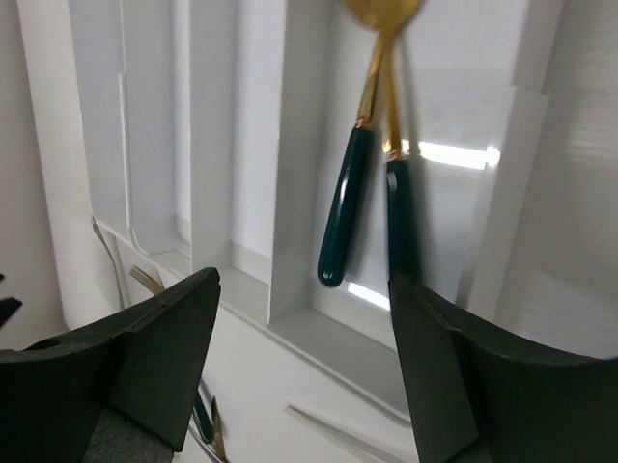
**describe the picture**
A wrist camera looks down past two black gripper fingers at a white divided tray with gold, green-handled utensils in one compartment and more cutlery lying outside it.

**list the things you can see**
A white compartment tray, gold utensils with dark green handles, some more cutlery on the white surface, and two black gripper fingers.

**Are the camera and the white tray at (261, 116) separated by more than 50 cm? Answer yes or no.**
No

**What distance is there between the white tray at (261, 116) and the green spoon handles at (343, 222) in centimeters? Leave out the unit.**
9.4

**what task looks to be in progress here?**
sorting cutlery into an organiser

